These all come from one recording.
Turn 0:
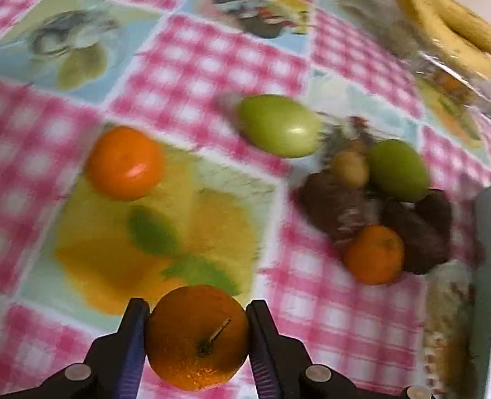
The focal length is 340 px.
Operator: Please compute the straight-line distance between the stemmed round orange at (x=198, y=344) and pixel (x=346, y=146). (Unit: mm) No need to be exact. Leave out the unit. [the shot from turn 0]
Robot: 202
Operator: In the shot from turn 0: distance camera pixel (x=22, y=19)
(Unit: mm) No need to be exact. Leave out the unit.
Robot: 211
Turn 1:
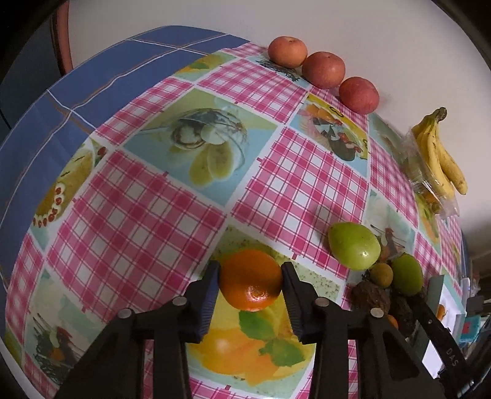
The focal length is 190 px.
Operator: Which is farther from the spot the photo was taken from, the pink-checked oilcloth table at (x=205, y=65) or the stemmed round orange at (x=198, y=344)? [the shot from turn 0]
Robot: pink-checked oilcloth table
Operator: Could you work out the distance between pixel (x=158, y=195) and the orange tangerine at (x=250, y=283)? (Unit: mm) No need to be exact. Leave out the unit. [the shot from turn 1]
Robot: 94
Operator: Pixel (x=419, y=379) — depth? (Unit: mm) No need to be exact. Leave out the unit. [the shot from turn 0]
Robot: 191
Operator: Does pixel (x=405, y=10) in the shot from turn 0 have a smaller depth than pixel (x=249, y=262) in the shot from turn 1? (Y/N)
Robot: N
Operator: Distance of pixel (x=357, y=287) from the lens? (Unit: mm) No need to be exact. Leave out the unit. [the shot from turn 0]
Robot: 203
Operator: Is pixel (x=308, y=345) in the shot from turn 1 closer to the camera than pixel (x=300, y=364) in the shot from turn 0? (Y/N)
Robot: N
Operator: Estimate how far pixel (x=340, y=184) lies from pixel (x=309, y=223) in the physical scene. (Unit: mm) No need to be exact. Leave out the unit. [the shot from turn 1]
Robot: 65
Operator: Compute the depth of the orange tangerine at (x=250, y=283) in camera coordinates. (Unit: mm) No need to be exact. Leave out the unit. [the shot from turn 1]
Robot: 102
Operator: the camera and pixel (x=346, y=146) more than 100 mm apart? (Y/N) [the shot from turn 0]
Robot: Y
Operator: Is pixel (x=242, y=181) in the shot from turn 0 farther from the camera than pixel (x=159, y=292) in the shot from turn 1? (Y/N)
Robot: Y
